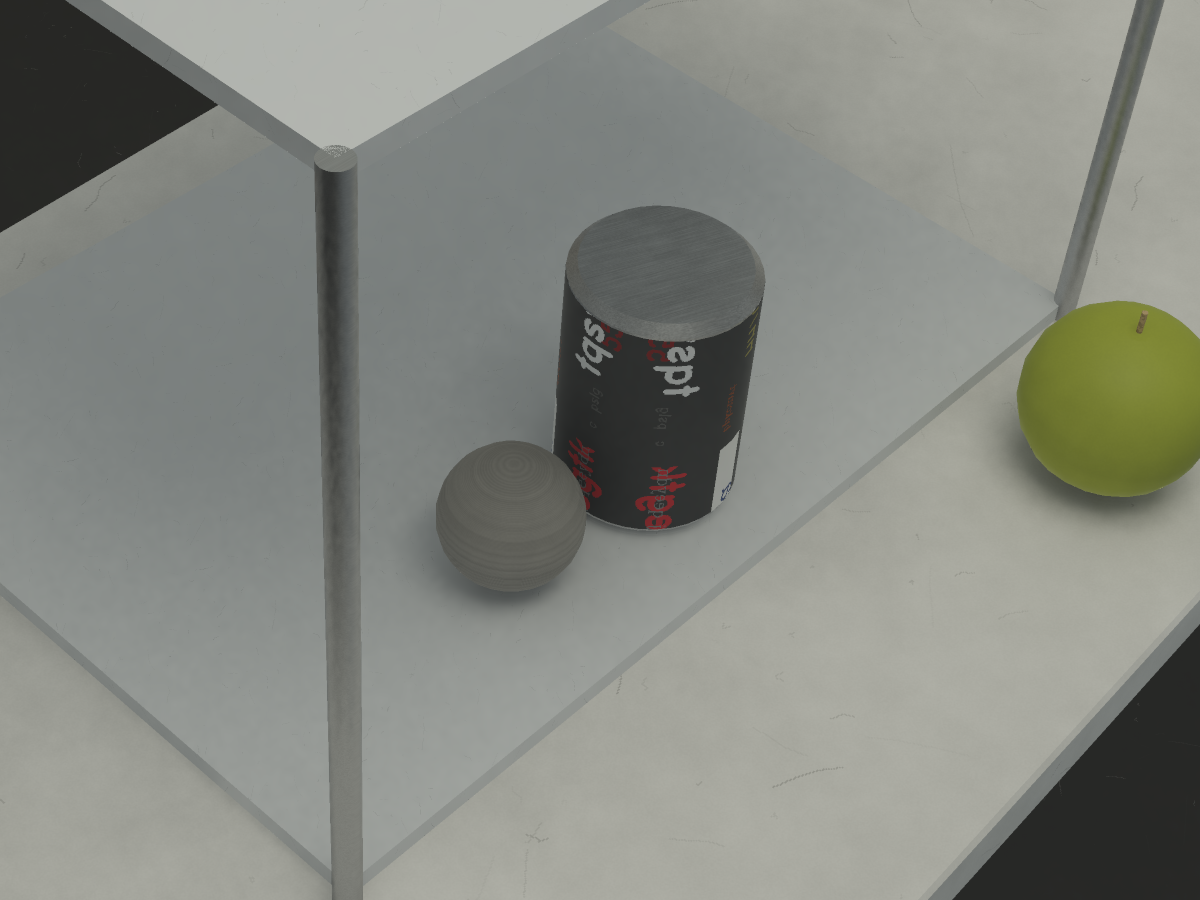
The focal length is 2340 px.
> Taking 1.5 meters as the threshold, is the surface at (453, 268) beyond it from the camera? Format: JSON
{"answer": false}
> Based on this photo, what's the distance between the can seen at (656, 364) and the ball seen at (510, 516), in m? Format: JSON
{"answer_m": 0.077}
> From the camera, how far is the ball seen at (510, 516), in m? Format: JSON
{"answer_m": 0.850}
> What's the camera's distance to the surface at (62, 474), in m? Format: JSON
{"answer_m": 0.917}
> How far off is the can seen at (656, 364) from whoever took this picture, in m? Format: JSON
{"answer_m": 0.848}
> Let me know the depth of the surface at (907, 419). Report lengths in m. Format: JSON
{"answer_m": 0.971}
